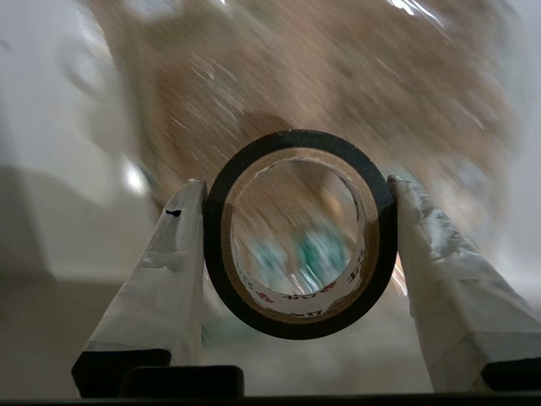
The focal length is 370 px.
- How far from point x=58, y=116 is point x=5, y=343 in millimetres?
= 156
- Judging by depth only, is point x=5, y=343 nearer to the viewer than point x=69, y=209? (Y/N)
= Y
- i need the depth for point x=35, y=307
Report lengths in millimetres.
= 269
- Looking at this photo, what's the depth of point x=58, y=116 in millimetres?
= 247
- what depth is point x=352, y=363 at
Report lengths in millimetres.
= 221
- What is the true 3D distance from point x=352, y=363 to point x=23, y=373 in millimetres?
= 201
